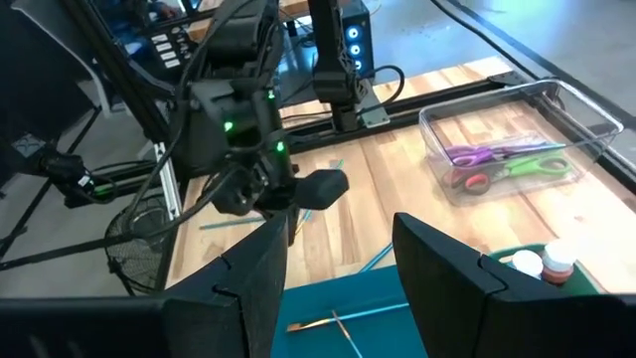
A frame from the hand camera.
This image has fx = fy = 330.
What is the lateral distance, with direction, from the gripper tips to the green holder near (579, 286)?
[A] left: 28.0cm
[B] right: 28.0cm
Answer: B
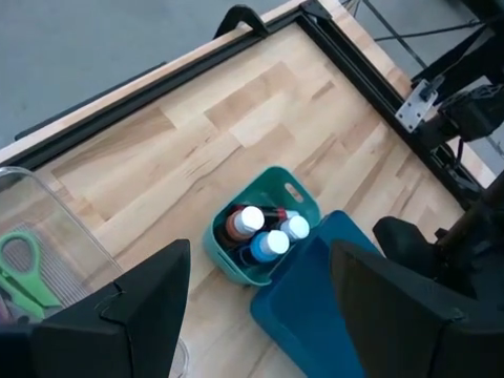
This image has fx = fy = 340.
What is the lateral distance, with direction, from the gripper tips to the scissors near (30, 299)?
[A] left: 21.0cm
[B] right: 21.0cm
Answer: A
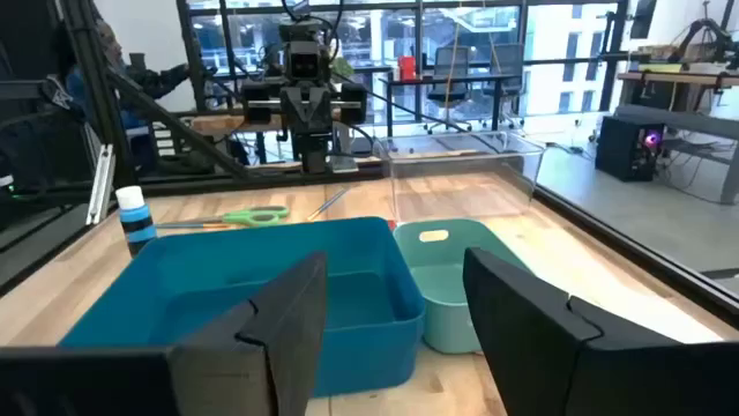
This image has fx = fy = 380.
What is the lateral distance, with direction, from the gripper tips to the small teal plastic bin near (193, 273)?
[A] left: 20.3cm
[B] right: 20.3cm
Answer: A
